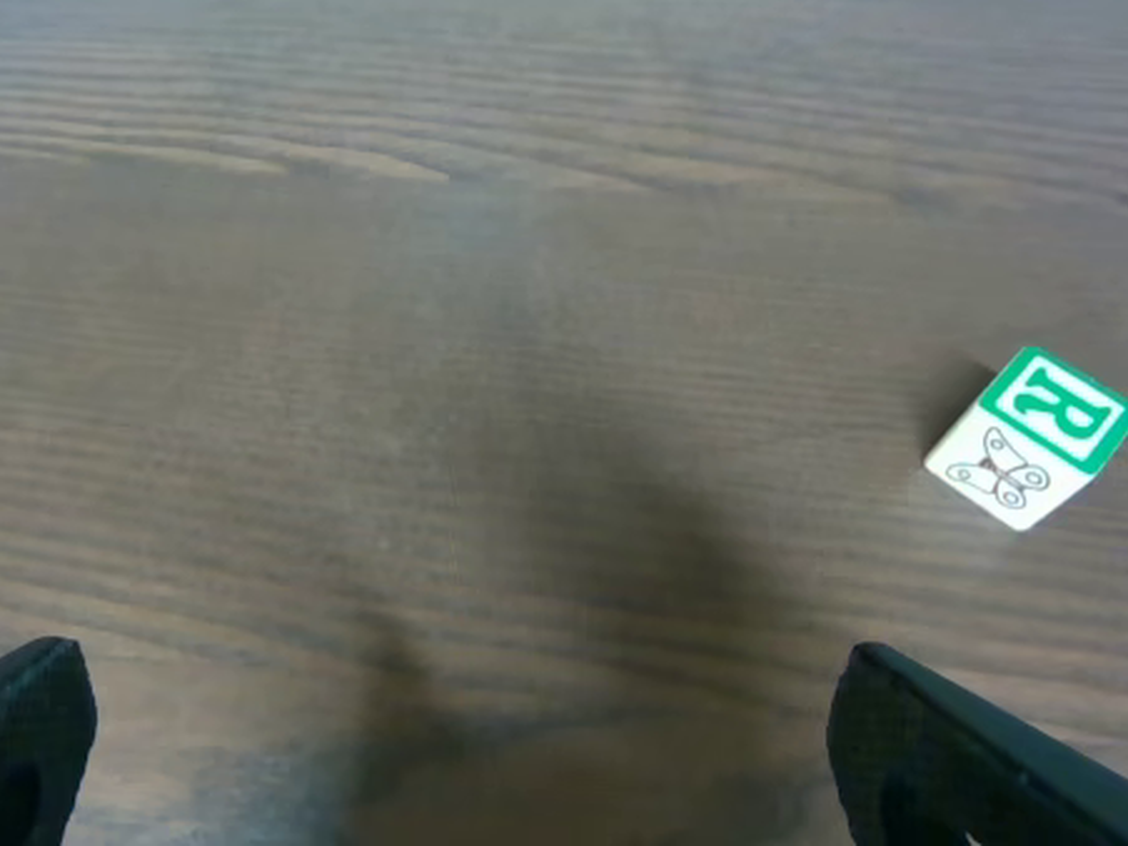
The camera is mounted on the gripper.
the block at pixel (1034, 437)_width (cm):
4.1
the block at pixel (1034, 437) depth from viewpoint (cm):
19.5
